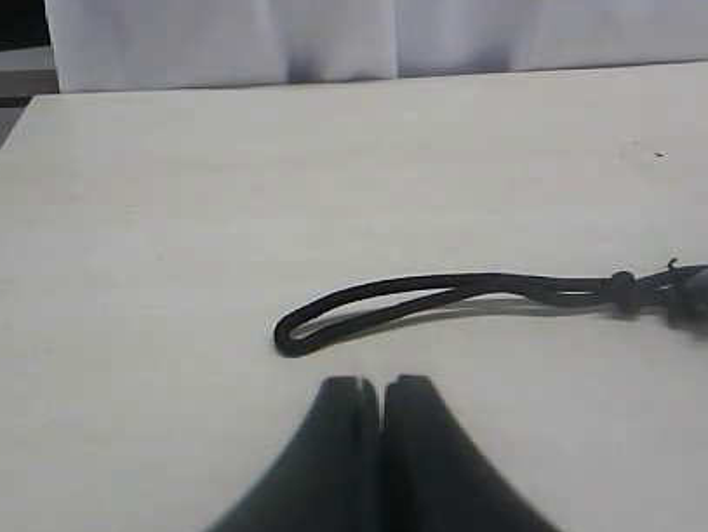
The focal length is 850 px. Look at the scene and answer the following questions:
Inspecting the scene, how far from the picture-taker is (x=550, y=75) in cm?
67.8

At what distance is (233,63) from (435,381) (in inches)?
15.28

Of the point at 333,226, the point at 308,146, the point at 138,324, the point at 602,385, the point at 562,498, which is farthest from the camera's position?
the point at 308,146

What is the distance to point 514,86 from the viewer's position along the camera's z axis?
2.186 ft

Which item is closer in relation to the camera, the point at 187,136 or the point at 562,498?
the point at 562,498

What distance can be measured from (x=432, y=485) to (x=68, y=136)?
599 millimetres

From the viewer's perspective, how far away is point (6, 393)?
1.333 feet

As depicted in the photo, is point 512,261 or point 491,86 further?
point 491,86

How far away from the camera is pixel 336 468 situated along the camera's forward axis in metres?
0.088

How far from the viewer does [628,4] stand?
651 millimetres

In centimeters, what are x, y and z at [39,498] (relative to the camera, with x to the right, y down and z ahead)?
(-12.6, 9.3, 35.5)

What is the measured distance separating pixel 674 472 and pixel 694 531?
0.094ft

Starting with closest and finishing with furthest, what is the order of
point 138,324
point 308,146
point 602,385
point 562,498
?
1. point 562,498
2. point 602,385
3. point 138,324
4. point 308,146

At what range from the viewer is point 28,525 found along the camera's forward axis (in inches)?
13.53

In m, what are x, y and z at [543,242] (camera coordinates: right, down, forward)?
(0.108, -0.013, 0.484)

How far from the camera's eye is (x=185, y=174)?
0.576m

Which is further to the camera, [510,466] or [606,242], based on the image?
[606,242]

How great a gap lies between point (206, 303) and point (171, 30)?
0.307 m

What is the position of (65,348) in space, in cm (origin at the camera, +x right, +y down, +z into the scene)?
(-14.2, 4.1, 43.2)

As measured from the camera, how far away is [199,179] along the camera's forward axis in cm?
56.8

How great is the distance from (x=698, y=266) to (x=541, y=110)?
22.8 cm

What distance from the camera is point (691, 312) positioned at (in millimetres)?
428

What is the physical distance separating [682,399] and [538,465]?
0.078m
